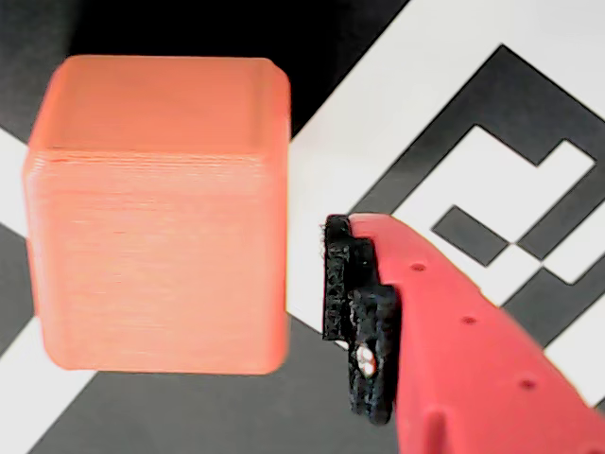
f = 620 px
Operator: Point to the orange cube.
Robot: (x=161, y=208)
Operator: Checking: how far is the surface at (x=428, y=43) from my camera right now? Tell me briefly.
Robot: Measured from the camera, the surface at (x=428, y=43) is 10.9 cm away.
